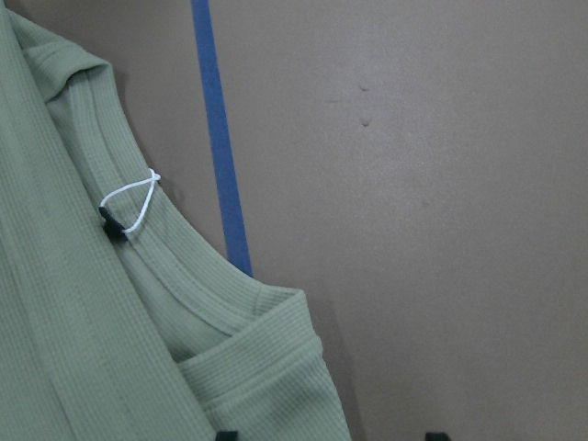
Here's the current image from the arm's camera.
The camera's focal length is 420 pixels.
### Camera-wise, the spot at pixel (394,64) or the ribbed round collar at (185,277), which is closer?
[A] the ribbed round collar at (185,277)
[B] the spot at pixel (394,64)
A

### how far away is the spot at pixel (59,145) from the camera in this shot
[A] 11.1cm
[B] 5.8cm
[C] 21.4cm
C

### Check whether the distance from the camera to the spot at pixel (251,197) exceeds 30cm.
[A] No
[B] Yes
A

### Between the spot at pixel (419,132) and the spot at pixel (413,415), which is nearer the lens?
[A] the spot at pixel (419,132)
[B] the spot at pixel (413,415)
B

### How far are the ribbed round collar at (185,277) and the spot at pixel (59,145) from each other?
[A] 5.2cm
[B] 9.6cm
B

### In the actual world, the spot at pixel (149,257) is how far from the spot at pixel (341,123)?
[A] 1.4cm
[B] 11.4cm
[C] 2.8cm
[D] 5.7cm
B

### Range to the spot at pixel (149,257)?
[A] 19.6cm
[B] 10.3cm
A

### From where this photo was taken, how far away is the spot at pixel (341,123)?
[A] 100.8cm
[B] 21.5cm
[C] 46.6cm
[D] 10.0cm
B

